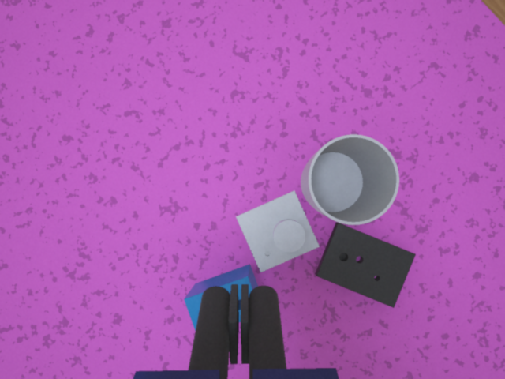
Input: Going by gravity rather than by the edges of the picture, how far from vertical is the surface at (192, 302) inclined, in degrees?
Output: 90°
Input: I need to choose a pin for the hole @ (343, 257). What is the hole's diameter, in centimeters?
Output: 1 cm
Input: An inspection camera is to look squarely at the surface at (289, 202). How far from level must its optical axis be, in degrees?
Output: 90°
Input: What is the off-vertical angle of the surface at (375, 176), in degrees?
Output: 2°
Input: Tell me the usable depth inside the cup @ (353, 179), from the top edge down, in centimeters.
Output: 9 cm
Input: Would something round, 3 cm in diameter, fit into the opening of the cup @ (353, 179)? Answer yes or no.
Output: yes
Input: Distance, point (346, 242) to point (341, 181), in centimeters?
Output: 6 cm
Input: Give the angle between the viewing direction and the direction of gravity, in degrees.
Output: 2°
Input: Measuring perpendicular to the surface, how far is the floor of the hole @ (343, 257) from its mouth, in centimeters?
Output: 1 cm
